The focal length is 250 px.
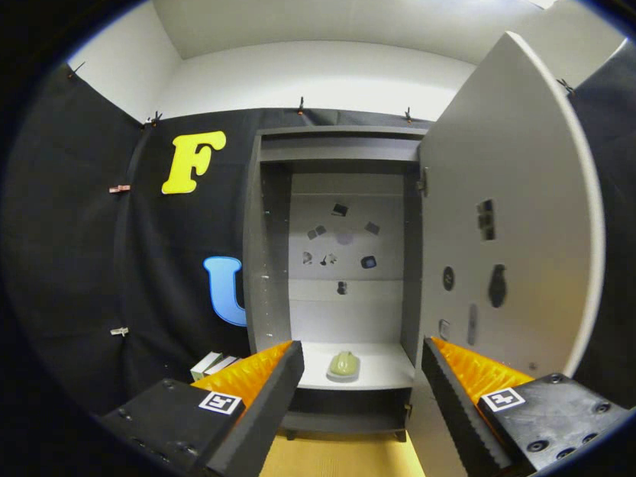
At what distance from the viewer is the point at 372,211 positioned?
0.775 metres

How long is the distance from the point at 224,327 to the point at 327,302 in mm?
456

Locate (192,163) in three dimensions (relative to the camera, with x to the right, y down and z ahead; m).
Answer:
(-0.550, -0.355, 0.934)

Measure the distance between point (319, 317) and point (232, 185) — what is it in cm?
64.2

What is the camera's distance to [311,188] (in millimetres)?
808

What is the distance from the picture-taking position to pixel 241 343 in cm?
87.5

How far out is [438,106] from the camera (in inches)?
35.64

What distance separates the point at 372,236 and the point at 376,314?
28.4 centimetres

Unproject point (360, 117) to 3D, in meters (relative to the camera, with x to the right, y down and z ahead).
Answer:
(0.156, -0.574, 0.916)

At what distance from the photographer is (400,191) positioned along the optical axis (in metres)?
0.767

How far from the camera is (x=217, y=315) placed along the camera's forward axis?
0.884 m

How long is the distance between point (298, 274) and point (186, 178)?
2.179 ft

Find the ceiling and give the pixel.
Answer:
(338,9)

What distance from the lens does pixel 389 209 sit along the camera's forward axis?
769mm

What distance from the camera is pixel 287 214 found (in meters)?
0.780

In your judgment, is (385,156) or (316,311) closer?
(385,156)

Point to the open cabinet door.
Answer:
(518, 204)

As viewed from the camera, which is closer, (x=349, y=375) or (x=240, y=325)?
(x=349, y=375)
